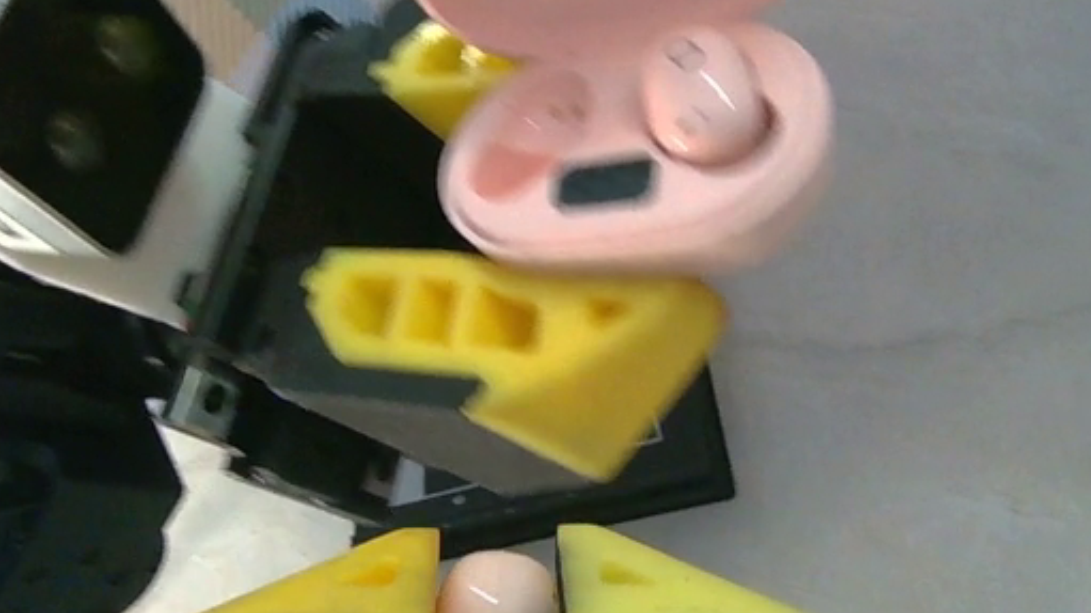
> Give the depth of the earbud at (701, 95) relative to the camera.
4 in
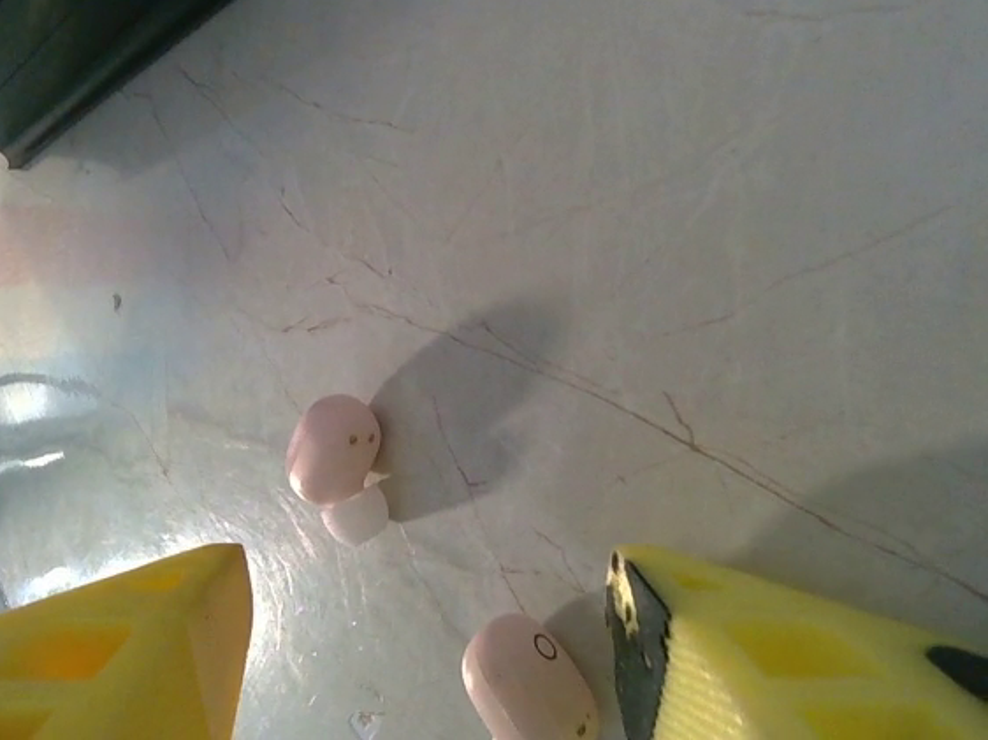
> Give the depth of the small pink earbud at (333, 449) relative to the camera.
5 in
